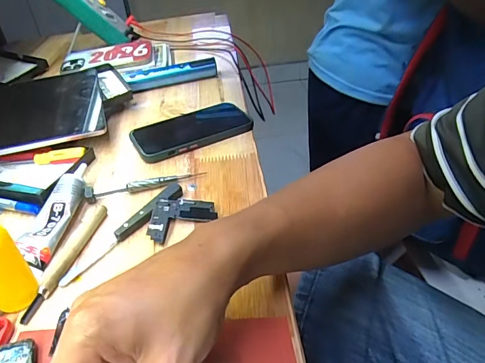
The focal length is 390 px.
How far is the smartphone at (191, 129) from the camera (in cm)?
49.2
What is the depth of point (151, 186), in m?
0.403
